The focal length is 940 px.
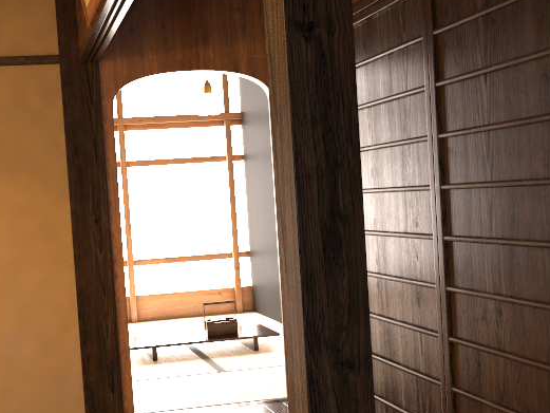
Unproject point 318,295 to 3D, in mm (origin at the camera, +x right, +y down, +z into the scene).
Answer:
(64, 132, 1389)

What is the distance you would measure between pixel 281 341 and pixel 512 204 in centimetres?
472

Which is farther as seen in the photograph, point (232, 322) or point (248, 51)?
point (232, 322)

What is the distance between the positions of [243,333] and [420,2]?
4274 mm

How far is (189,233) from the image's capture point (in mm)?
13850

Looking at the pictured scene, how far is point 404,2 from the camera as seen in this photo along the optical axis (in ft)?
12.6

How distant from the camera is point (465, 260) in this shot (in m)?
3.46

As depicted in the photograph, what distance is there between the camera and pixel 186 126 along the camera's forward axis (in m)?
9.56

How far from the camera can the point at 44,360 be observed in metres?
5.06

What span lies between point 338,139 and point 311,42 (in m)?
0.15

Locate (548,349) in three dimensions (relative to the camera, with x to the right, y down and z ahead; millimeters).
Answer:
(847, 444, 2960)

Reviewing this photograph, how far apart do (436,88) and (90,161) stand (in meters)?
2.25

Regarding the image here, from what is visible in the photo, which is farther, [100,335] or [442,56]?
[100,335]

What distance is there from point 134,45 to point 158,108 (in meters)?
8.70

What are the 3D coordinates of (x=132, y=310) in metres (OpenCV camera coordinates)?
(-1.44, 1.04, 9.34)

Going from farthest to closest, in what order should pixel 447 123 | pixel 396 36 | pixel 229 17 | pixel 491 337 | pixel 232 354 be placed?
1. pixel 232 354
2. pixel 229 17
3. pixel 396 36
4. pixel 447 123
5. pixel 491 337

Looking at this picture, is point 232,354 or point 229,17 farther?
point 232,354

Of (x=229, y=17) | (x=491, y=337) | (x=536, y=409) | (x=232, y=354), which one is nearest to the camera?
(x=536, y=409)

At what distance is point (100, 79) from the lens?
16.9ft

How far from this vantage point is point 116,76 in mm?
5174

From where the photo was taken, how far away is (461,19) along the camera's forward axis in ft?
11.0

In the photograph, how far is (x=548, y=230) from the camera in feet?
9.60

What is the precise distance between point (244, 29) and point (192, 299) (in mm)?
4676
